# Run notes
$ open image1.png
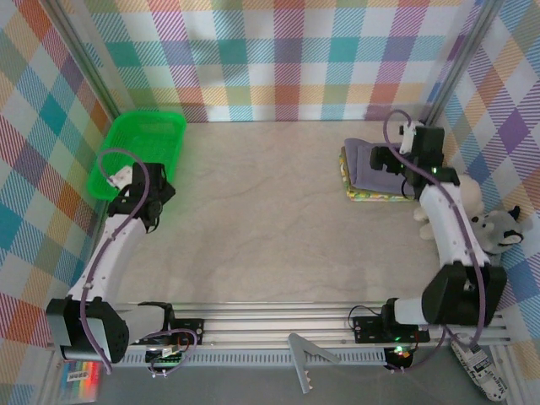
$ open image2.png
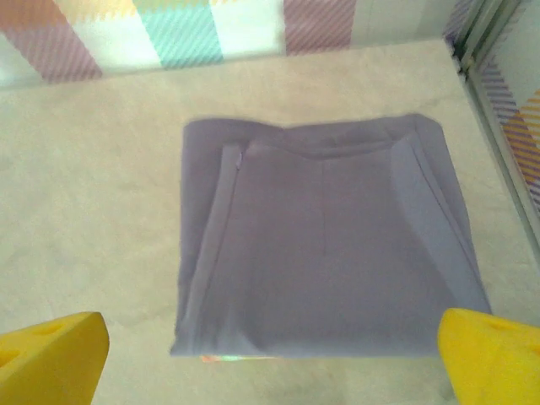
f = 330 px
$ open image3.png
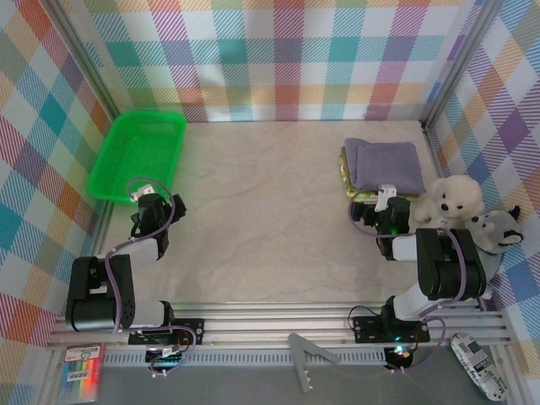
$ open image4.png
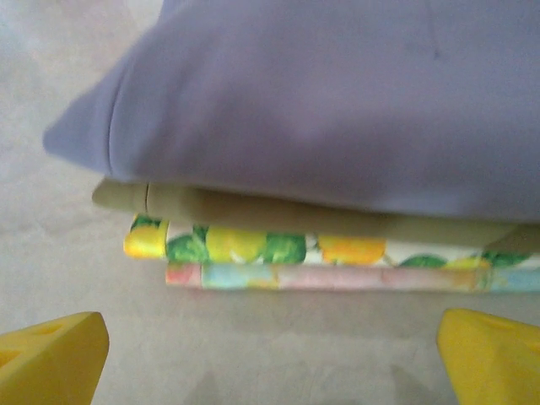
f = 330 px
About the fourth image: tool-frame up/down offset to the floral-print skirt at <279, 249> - Up by 0.5 centimetres
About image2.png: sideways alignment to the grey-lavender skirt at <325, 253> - Right by 4.5 centimetres
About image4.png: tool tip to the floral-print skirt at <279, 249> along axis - 3.2 centimetres
